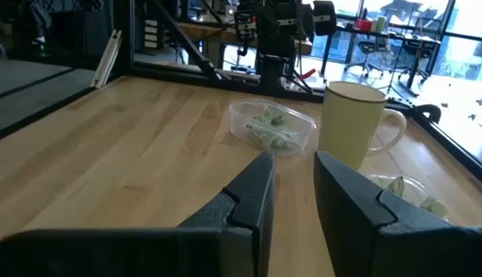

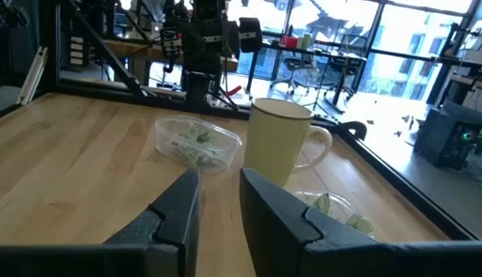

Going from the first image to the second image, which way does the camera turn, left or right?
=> right
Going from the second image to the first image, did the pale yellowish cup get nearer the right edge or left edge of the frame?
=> right edge
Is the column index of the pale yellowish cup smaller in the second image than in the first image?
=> yes
